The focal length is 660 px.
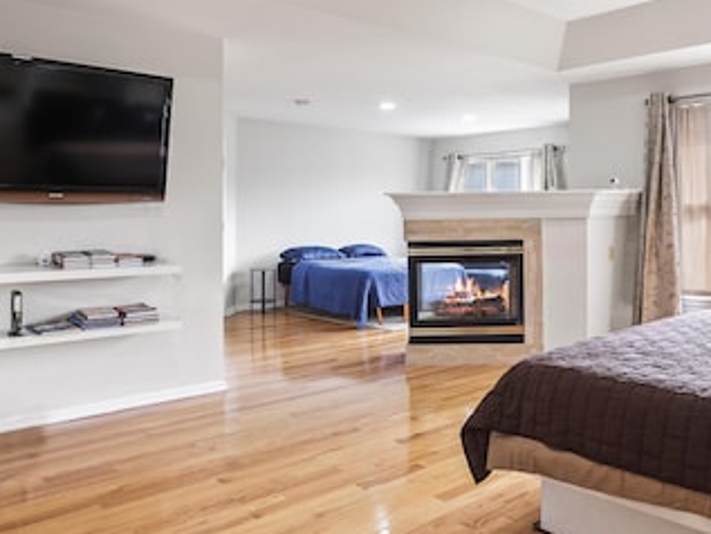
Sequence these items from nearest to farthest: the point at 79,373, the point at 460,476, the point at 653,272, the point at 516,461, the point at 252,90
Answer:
the point at 516,461 < the point at 460,476 < the point at 79,373 < the point at 653,272 < the point at 252,90

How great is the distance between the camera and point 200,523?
2757 millimetres

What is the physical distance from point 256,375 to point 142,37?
2428mm

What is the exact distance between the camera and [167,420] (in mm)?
4084

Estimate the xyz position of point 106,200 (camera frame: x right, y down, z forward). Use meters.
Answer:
(-1.43, -0.41, 4.17)

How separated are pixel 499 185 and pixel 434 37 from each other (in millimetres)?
4838

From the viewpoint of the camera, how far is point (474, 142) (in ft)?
29.9

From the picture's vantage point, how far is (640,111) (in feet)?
16.8

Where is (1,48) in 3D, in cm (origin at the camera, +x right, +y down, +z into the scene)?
(-188, -120, 384)

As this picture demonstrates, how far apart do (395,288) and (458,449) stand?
12.4ft

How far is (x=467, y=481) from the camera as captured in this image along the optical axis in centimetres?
298

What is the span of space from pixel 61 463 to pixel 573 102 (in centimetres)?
456

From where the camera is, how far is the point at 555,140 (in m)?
7.97

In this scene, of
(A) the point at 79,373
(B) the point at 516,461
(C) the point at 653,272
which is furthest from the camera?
(C) the point at 653,272

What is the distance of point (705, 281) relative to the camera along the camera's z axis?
481cm

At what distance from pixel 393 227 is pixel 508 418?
285 inches

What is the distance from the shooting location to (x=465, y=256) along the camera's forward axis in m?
5.41

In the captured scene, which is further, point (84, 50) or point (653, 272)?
point (653, 272)

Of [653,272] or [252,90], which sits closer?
[653,272]

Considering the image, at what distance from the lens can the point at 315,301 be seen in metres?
7.50

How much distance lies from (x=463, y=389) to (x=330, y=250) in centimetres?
415

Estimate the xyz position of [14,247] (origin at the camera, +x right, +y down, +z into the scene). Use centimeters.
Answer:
(-183, -12, 399)

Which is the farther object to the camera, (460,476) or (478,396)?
(478,396)
